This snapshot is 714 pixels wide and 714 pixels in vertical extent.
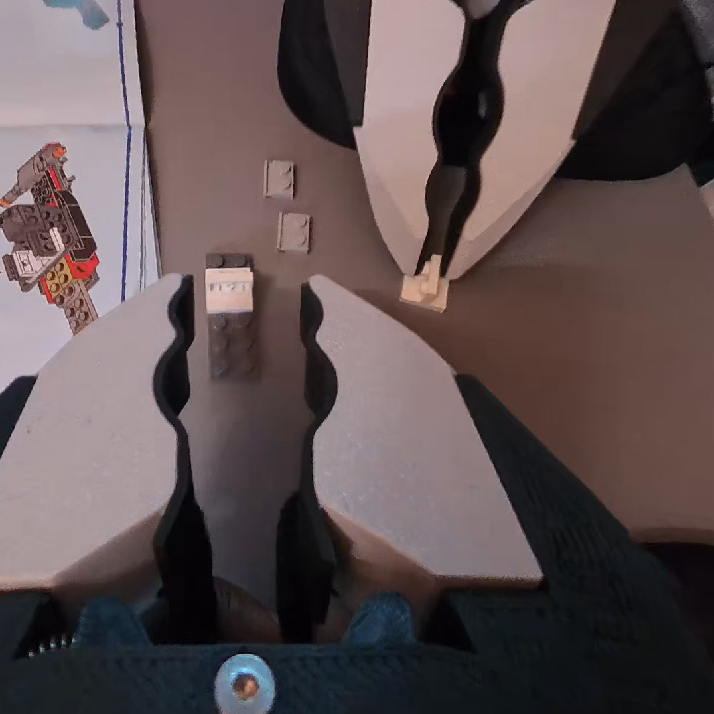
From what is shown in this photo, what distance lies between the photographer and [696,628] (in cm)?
16.2

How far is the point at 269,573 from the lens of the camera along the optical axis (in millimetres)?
156

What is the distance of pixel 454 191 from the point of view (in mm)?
224

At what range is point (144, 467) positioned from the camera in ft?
0.239

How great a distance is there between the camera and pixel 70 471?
7.0 centimetres

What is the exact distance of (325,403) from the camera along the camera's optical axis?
0.325ft

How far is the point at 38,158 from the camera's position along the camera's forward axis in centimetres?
18.1

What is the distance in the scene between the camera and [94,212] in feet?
0.587

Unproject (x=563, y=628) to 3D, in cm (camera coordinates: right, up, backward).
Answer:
(2.1, -2.9, -6.6)

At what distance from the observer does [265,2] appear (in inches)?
9.50
